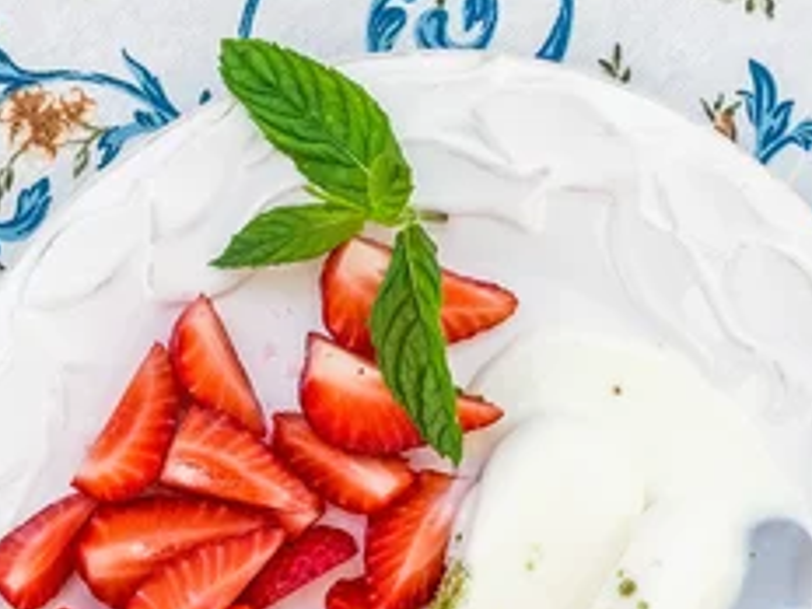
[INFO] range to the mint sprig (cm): 76.8
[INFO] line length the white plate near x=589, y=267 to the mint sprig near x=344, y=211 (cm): 6.4
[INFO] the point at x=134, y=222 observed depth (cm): 78.1
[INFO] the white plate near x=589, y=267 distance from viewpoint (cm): 78.9
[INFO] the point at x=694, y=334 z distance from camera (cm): 78.5
